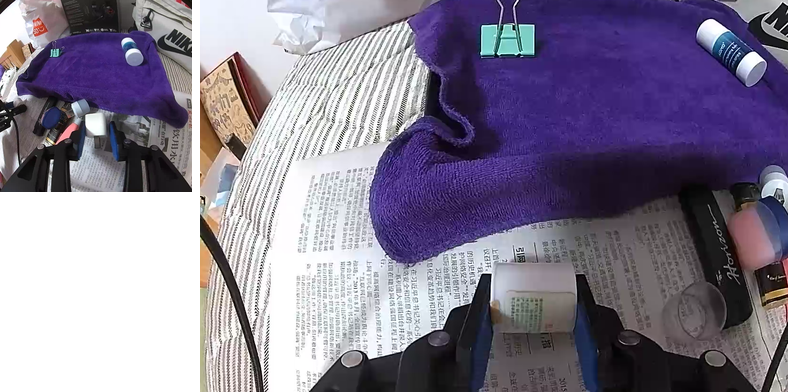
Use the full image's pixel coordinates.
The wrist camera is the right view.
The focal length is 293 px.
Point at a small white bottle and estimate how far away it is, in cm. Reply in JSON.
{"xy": [533, 297], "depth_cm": 9.7}
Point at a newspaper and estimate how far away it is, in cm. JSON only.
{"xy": [357, 260], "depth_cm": 12.7}
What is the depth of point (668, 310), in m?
0.120
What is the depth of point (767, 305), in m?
0.114
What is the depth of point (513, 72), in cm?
19.2
